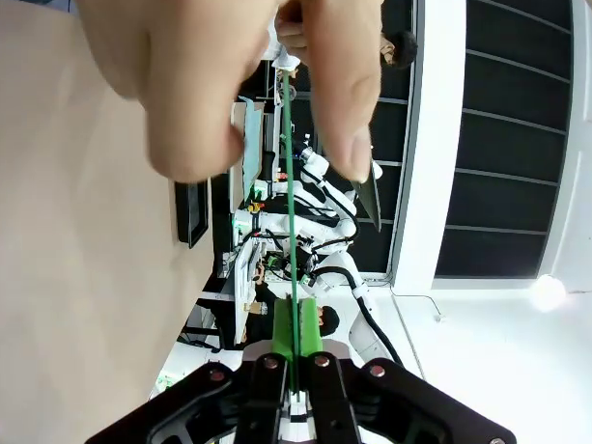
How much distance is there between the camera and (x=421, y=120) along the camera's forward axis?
4267mm

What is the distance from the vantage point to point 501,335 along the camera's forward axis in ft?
13.51

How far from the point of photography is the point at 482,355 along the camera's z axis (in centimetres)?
379.5

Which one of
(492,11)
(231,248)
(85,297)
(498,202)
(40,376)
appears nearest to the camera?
(40,376)

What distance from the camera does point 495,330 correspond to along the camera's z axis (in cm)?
423.3

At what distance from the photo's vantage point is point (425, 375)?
141.01 inches

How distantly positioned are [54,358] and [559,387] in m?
4.79

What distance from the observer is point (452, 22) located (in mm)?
3758

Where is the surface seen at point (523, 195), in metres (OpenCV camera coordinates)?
(3.671, -0.434, 4.810)

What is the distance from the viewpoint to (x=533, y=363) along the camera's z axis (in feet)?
11.54

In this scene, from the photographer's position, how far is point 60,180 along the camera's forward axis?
0.31m

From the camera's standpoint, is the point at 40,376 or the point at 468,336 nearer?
the point at 40,376

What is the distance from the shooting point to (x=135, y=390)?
481mm

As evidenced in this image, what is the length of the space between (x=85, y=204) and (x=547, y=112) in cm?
597.2

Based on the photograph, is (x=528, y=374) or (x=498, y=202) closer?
(x=528, y=374)

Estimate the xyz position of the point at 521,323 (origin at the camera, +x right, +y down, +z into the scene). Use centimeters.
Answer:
(333.2, 150.6, 429.0)

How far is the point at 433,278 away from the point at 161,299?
5159 mm

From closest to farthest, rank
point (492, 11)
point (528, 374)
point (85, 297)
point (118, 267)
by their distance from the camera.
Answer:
point (85, 297) < point (118, 267) < point (528, 374) < point (492, 11)

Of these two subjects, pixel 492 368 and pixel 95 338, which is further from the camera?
pixel 492 368

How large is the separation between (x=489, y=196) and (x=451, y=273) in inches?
55.50

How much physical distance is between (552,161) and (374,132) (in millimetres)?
3116

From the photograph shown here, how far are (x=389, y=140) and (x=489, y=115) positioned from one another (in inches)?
61.84

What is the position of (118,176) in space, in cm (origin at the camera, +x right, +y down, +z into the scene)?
(-24.3, -6.3, 43.5)
